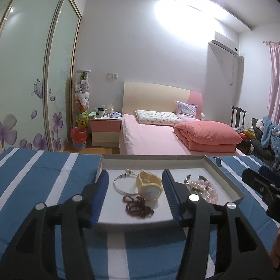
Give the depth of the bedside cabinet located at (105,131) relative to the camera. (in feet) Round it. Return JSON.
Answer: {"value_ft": 6}
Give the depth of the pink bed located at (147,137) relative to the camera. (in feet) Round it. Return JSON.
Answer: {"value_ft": 4}
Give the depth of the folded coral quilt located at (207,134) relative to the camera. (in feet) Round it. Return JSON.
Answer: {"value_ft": 4}
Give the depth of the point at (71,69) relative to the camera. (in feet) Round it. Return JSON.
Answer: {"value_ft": 5}
